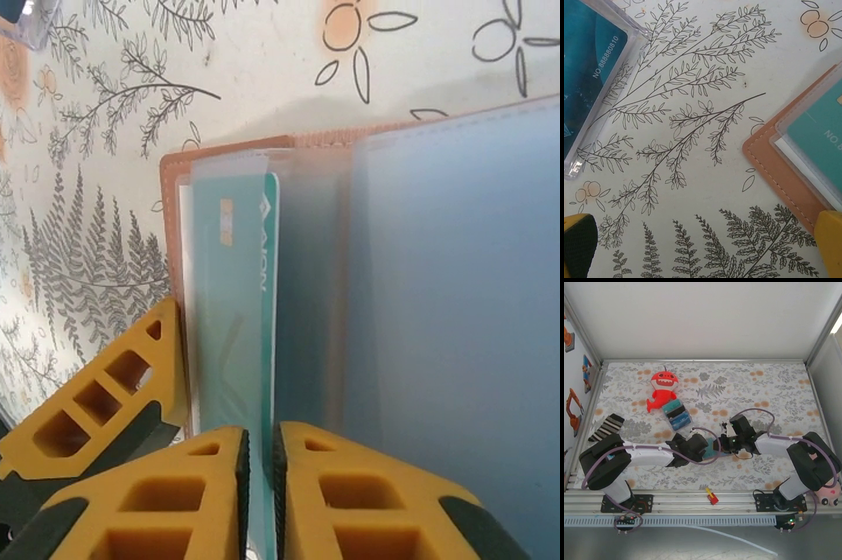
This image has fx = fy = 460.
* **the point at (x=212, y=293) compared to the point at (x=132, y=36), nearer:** The point at (x=212, y=293)
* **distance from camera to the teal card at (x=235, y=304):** 0.112 m
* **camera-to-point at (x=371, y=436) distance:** 0.107 m
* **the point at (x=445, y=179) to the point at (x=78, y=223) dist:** 0.164 m
